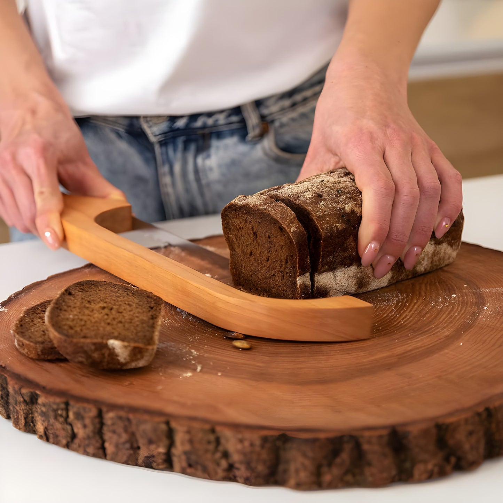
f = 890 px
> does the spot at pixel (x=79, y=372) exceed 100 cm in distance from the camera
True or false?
false
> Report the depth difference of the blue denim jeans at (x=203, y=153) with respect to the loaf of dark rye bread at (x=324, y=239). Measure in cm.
23.5
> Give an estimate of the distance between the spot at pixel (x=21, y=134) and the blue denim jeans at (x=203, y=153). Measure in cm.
17.7
